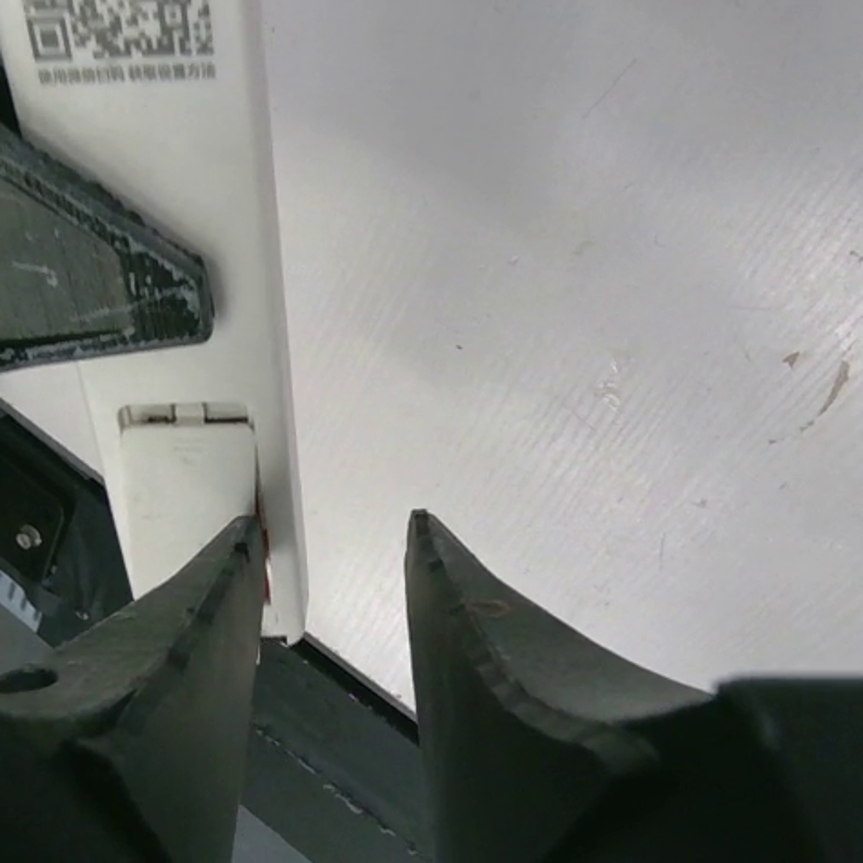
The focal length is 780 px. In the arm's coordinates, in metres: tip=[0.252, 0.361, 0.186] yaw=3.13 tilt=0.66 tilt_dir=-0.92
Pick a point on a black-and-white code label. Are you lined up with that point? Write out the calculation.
Black-and-white code label: at (109, 37)
Going straight down, the gripper lands at: (523, 326)
Offset right in the picture ≈ -0.021 m
Offset up in the picture ≈ 0.082 m
Picture right, in the arm's axes = (cos(yaw), sin(yaw)) = (cos(3.13), sin(3.13)) = (-1.000, 0.012)
Picture up, in the arm's axes = (-sin(yaw), cos(yaw)) = (-0.012, -1.000)
Move = offset right · picture right + offset up · picture up = -0.021 · (-1.000, 0.012) + 0.082 · (-0.012, -1.000) = (0.020, -0.082) m
New position = tip + move = (0.252, 0.361) + (0.020, -0.082) = (0.272, 0.279) m
Length of the move = √(0.020² + (-0.082)²) = 0.084 m
Lined up (within 0.02 m)? 0.084 ≥ 0.02, so no
